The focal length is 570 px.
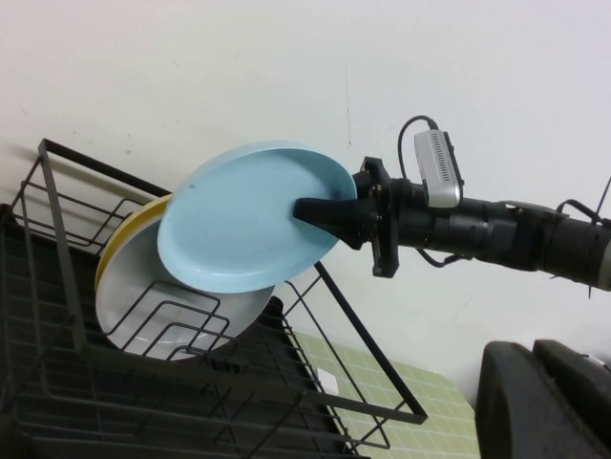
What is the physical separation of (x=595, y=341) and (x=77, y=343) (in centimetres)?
122.5

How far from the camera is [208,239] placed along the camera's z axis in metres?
0.551

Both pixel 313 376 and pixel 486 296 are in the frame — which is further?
pixel 486 296

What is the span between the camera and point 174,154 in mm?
722

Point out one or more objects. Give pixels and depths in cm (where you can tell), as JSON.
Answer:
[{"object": "rack", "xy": [57, 249]}, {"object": "yellow plate", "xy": [127, 231], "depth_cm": 56.0}]

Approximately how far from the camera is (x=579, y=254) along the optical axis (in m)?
0.528

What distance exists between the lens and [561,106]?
0.899m

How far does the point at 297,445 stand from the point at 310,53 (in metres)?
0.463

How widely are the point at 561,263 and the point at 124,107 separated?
0.493 m

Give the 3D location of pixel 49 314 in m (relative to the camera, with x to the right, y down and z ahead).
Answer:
(-0.251, 0.076, 0.578)

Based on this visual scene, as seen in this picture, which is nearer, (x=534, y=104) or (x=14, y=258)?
(x=14, y=258)

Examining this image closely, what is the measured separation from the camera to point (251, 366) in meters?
0.724

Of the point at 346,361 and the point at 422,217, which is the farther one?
the point at 346,361

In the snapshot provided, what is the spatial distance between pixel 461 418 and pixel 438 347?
5.25 inches

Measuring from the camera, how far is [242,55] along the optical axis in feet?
2.242

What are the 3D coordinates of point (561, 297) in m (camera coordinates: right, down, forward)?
(0.523, 0.121, 1.171)

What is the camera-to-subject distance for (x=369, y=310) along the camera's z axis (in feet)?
3.223

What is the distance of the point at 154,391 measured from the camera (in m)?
0.576
